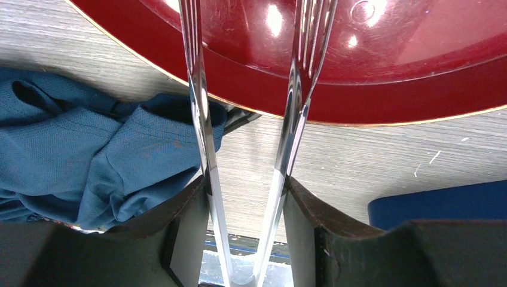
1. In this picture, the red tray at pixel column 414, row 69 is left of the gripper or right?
Right.
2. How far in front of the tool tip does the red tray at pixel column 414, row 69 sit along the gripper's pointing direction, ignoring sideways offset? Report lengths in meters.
0.04 m.
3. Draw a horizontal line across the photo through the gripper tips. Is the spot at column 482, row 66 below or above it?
Above.
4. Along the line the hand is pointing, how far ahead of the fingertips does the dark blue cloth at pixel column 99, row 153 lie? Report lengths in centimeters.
5 cm.
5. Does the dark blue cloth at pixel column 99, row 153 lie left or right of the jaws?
Left.
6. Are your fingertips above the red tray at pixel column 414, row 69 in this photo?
No.
